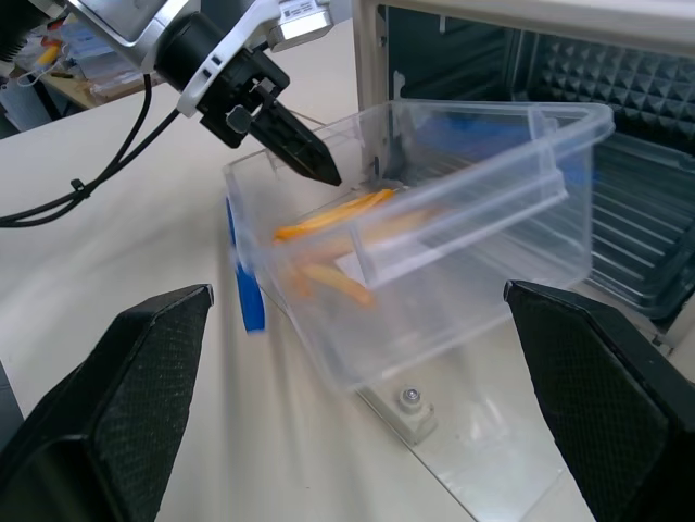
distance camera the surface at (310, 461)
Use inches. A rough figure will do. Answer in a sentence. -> The z-distance from the camera to the surface at (310, 461) is 9 inches.
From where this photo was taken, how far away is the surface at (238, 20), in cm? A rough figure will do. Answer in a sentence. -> Seen from the camera, the surface at (238, 20) lies at a depth of 25 centimeters.
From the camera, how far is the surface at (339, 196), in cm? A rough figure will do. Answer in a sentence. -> Relative to the camera, the surface at (339, 196) sits at a depth of 37 centimeters.
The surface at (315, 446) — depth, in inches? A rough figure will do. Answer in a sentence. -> The surface at (315, 446) appears at a camera distance of 9 inches.
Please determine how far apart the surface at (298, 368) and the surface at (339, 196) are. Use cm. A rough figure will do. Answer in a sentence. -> A straight line from the surface at (298, 368) to the surface at (339, 196) would be 16 centimeters long.
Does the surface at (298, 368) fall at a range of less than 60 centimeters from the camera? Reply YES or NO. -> YES
